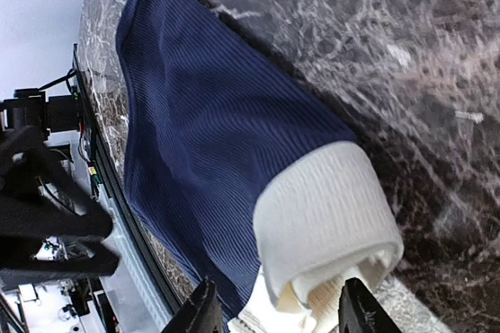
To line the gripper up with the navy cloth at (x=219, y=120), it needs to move 1.0 inches left.
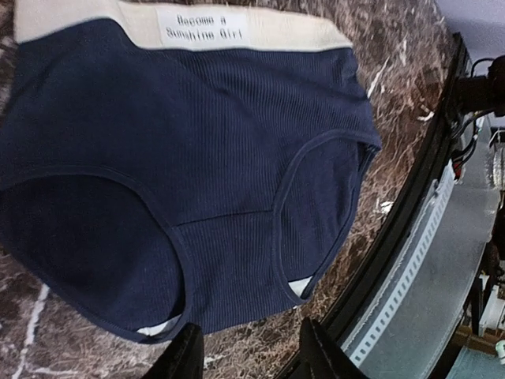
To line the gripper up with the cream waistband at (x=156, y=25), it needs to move 2.4 inches left.
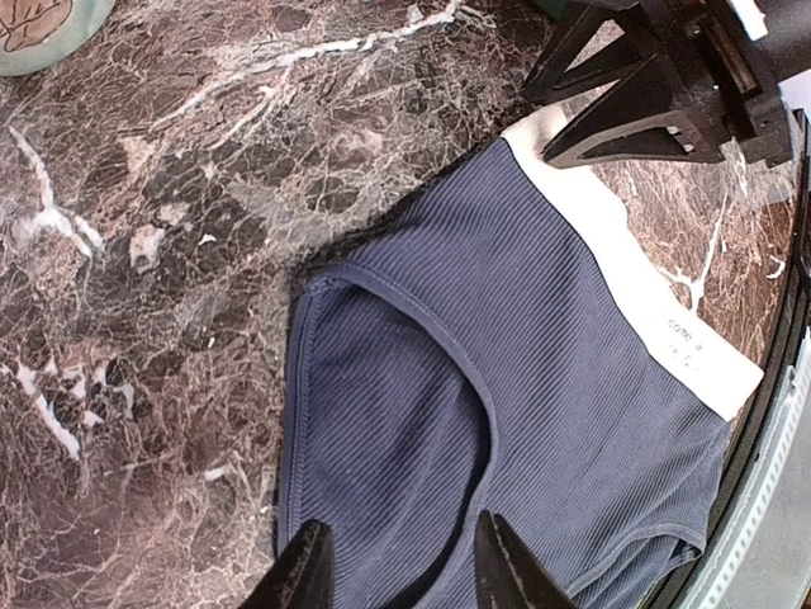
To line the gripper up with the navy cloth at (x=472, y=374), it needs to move 1.0 inches right.
